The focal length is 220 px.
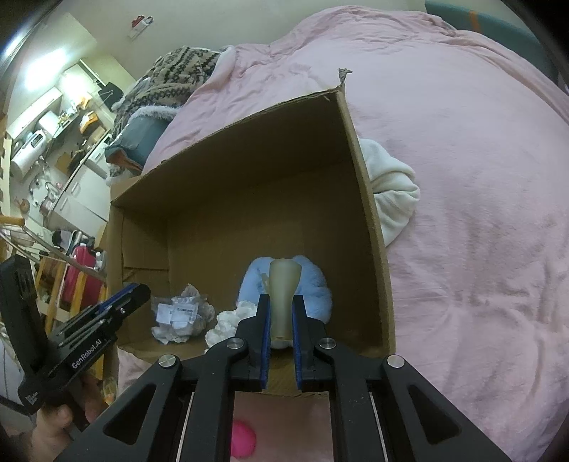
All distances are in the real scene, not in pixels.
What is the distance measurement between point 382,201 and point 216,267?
0.200 metres

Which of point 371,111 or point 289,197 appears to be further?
point 371,111

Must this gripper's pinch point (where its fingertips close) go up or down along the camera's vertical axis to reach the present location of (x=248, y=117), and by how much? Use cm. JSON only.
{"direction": "up", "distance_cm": 12.6}

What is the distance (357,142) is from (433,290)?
15.3cm

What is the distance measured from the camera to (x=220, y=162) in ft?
0.597

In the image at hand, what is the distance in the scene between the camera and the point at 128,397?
4.4cm

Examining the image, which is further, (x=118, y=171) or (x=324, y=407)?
(x=118, y=171)

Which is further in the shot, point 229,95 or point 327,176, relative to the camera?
point 229,95

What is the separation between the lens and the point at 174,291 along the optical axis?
283mm

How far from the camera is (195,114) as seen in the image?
560mm

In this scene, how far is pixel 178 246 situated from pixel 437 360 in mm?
333

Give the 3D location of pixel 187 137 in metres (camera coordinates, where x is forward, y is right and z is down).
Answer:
(0.503, -0.259, -0.297)

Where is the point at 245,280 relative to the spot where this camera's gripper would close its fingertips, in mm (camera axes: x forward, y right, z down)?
(46, -31, -9)

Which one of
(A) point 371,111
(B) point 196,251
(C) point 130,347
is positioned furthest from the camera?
(A) point 371,111

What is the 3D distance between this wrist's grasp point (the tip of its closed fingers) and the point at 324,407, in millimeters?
114

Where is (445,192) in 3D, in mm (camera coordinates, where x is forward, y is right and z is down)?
(193, 184, -62)

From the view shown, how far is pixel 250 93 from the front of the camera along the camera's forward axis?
572 mm

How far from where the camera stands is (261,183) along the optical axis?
240 mm

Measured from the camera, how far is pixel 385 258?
0.317ft

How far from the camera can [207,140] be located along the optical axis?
14.9 cm

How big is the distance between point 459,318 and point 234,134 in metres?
0.249

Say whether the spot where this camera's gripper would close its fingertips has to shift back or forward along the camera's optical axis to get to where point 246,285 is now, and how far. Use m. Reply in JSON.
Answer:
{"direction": "forward", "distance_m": 0.043}

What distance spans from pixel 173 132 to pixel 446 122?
0.646 meters

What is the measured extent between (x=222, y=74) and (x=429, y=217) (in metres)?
0.925

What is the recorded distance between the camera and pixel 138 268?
24.3cm

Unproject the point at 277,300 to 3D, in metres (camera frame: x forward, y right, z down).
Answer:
(0.121, -0.003, 0.030)

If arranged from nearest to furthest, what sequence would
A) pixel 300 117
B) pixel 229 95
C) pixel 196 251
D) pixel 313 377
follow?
pixel 313 377
pixel 300 117
pixel 196 251
pixel 229 95
